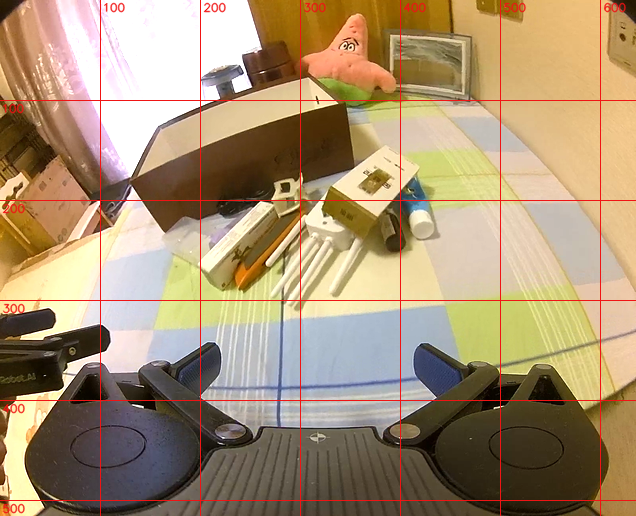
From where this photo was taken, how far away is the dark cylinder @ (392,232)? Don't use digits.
thirty-three centimetres
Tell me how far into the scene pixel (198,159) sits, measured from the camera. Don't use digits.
thirty-eight centimetres
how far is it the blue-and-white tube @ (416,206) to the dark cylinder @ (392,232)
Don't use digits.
six centimetres
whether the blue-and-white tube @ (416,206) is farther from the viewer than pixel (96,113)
nope
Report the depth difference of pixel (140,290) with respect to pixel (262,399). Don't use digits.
twelve centimetres
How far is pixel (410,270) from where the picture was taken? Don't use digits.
thirty-three centimetres
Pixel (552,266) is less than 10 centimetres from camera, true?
nope
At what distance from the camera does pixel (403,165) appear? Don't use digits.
thirty-six centimetres
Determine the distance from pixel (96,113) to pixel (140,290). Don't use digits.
one hundred seventy-eight centimetres
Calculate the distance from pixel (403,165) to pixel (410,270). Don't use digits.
fourteen centimetres
